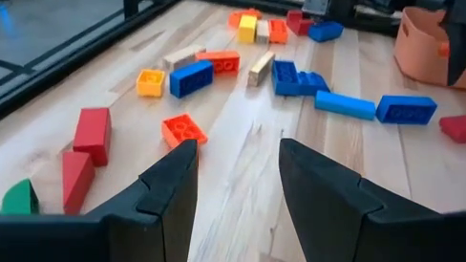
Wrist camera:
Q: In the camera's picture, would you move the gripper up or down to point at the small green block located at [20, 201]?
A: down
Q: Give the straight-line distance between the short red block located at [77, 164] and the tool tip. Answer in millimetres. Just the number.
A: 215
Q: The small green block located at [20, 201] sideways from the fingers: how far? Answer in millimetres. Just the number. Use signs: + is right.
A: -159
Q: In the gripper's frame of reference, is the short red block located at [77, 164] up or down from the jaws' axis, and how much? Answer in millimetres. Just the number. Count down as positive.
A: 94
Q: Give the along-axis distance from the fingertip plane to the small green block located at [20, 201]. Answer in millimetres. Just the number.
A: 102
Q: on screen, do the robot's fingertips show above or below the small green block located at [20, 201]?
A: above
